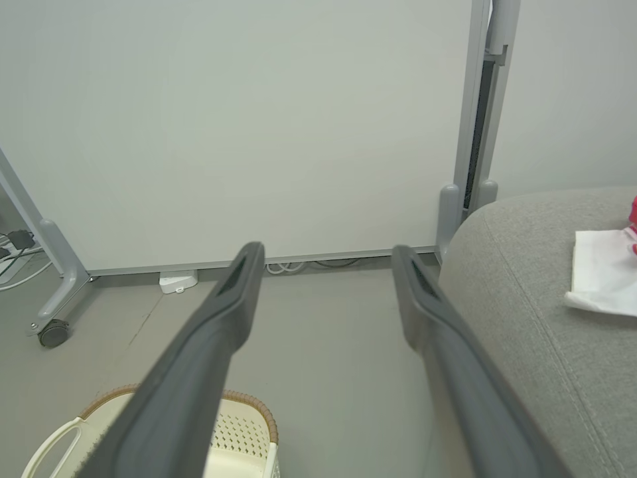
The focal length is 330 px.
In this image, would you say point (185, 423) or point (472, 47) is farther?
point (472, 47)

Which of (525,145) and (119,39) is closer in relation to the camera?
(119,39)

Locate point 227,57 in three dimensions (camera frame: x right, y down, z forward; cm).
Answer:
(-15.7, -31.4, 56.0)

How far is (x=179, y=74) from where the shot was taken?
579 millimetres

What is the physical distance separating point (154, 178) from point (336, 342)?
20.38 inches

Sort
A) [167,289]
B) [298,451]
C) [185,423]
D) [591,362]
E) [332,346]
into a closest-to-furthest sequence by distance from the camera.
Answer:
1. [185,423]
2. [591,362]
3. [298,451]
4. [332,346]
5. [167,289]

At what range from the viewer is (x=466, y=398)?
59mm

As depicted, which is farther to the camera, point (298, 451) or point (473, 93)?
point (473, 93)

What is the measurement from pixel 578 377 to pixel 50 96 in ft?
2.880

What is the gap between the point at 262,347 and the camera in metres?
0.691

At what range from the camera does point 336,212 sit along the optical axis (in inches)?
28.69

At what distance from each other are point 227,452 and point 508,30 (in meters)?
0.815

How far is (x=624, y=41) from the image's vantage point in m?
0.498

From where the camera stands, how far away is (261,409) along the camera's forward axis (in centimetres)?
41.9

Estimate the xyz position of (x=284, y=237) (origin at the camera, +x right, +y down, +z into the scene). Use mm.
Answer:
(-81, -4, 776)

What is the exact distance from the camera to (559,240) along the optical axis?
0.320 meters

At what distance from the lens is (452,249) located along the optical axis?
1.544 feet

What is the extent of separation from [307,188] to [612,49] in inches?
23.59

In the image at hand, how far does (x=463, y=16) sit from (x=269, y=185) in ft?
1.517

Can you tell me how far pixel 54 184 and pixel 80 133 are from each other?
0.160 meters

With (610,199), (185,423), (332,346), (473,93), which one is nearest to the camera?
(185,423)

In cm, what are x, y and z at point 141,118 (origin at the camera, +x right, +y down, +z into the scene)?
(-34.1, -23.2, 62.9)

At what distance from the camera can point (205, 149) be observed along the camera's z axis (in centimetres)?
65.8
